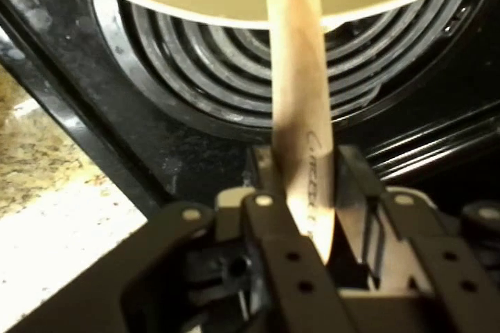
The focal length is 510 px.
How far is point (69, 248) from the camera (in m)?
0.47
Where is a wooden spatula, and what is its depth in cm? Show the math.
Pixel: (300, 95)
Edge pixels: (272, 73), (326, 69)
Apparent span = √((326 − 272)² + (73 − 69)²) = 54 px
Real span ≈ 1.7 cm
Distance from the camera = focal length × real span / apparent span = 510 × 1.7 / 54 = 16.1 cm
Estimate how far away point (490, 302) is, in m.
0.09
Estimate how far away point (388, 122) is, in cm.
35.5
